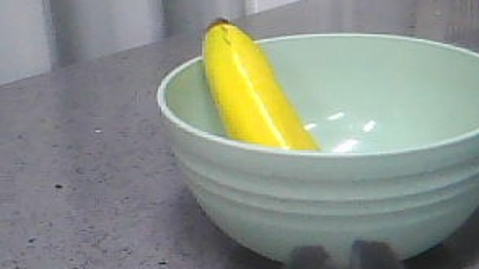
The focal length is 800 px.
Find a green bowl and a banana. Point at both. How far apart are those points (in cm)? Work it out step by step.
Green bowl: at (409, 114), depth ~ 51.9 cm
Banana: at (258, 111), depth ~ 44.8 cm
Gap across the image ~ 9.1 cm
Depth gap = 51.9 - 44.8 = 7.1 cm
Straight-line distance = sqrt(gap across the image**2 + depth gap**2) = sqrt(9.1**2 + 7.1**2) = 11.5 cm
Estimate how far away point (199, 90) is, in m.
0.471
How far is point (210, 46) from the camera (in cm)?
47.8
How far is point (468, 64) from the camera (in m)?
0.490
